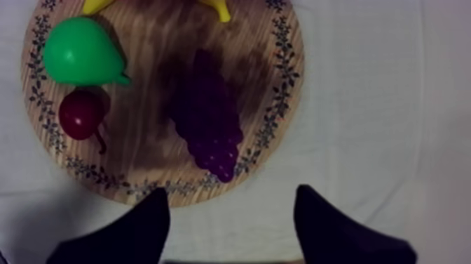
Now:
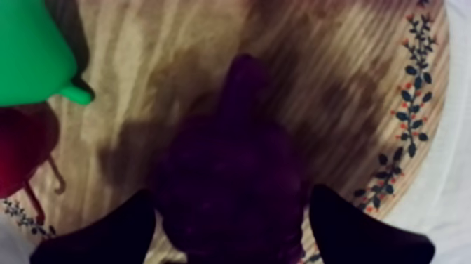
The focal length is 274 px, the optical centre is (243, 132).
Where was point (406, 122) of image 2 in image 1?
[283, 69]
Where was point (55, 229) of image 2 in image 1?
[103, 167]
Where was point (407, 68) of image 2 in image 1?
[276, 43]
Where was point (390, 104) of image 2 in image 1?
[271, 61]
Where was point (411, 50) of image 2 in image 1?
[277, 34]
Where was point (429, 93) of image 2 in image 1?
[292, 52]
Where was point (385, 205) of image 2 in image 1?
[286, 115]
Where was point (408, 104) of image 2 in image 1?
[282, 60]
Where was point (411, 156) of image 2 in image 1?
[292, 86]
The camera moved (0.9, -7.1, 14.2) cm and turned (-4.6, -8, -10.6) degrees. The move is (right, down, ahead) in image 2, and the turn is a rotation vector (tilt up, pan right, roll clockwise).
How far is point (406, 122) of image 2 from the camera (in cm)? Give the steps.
Same point in image 1: (283, 69)
Lens distortion: too large to triangulate
Estimated depth ≈ 12.4 cm
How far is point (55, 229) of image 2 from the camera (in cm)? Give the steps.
Same point in image 1: (103, 167)
Lens distortion: too large to triangulate
Estimated depth ≈ 13.9 cm
